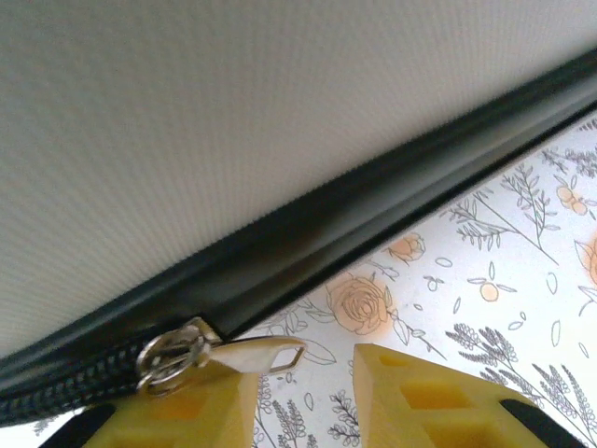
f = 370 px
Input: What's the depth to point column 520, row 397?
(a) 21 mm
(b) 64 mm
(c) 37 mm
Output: (b) 64 mm
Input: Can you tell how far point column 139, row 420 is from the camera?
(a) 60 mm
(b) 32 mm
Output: (a) 60 mm
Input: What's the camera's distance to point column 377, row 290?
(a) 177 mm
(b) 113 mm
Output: (a) 177 mm
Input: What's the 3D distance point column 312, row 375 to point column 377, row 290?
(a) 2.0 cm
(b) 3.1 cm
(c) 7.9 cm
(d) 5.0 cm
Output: (d) 5.0 cm
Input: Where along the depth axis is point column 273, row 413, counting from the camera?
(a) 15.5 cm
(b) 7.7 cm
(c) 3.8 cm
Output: (a) 15.5 cm
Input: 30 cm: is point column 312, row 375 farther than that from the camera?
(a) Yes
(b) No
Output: (b) No
